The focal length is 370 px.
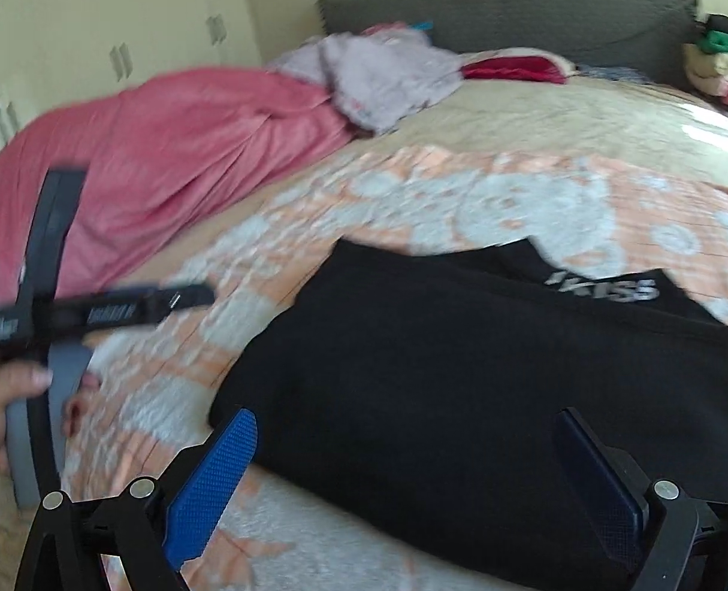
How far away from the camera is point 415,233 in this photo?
406mm

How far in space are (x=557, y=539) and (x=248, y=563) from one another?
0.18m

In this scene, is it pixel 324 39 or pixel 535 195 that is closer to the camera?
pixel 535 195

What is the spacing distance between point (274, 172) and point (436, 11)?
64.14 inches

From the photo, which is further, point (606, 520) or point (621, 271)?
point (621, 271)

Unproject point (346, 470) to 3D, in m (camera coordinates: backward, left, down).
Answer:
(-0.200, 0.012, 0.102)

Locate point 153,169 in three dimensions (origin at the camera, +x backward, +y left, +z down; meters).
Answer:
(-0.525, 0.362, -0.213)

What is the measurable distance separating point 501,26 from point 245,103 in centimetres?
157.7

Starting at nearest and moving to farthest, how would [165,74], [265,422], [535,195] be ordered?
[265,422]
[535,195]
[165,74]

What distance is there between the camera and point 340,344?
0.893ft

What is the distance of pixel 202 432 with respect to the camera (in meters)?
0.26

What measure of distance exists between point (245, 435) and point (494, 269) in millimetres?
260

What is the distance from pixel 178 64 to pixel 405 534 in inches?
104.30

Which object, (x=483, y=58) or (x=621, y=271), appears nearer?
(x=621, y=271)

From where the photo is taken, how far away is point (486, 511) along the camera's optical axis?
0.16 meters

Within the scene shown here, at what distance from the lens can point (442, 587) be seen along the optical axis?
0.14 m

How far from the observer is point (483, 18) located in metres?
1.44

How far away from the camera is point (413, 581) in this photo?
0.15 metres

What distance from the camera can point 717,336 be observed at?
185 mm

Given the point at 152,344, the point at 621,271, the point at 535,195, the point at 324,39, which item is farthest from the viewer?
the point at 324,39

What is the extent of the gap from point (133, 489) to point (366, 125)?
32.28 inches

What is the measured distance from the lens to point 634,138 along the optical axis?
559 millimetres

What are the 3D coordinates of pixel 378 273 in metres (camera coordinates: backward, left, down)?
(-0.334, -0.013, -0.020)
